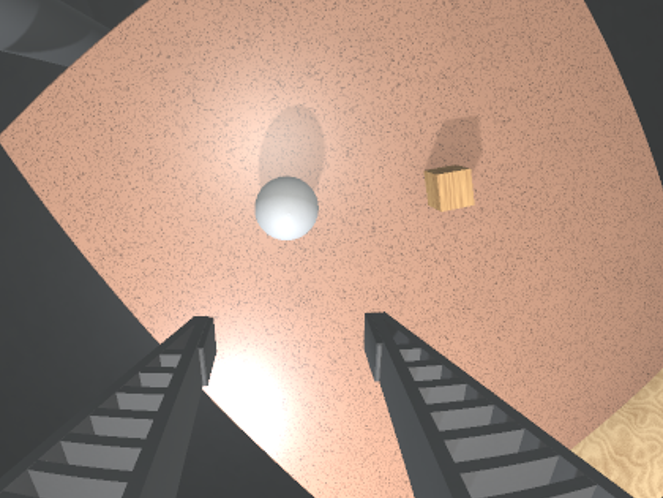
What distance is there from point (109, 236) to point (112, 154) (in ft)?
0.26

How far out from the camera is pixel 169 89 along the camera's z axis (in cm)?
39.3

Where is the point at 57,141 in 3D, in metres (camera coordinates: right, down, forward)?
(-0.261, -0.103, 0.387)

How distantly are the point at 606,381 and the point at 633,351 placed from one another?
0.06 meters

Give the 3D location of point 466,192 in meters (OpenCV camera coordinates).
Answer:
(0.127, -0.053, 0.427)

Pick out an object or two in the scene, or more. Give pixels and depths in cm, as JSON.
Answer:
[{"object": "block", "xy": [449, 187], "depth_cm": 42.3}, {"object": "ball", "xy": [286, 207], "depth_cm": 38.3}]

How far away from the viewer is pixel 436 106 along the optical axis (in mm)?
436

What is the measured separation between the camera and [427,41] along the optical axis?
41.7 cm

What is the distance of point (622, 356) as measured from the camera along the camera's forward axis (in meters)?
0.57

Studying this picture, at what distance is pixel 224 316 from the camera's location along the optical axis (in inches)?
18.12

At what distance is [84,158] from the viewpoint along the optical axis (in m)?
0.40

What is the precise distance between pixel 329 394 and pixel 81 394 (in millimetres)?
1001

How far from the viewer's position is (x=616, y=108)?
46.7cm

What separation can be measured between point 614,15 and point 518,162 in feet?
3.59

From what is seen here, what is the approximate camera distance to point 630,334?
560 mm
